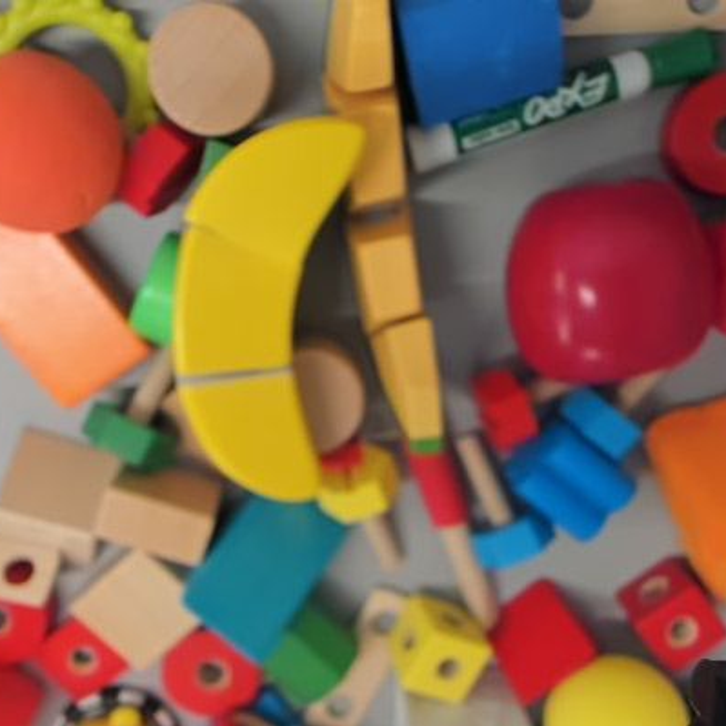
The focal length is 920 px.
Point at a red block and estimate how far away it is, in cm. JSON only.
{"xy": [539, 637], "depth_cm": 41.9}
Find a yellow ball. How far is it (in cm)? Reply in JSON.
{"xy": [615, 717], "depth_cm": 39.4}
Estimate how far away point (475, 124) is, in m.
0.352
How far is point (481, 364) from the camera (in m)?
0.401
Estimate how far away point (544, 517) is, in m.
0.400
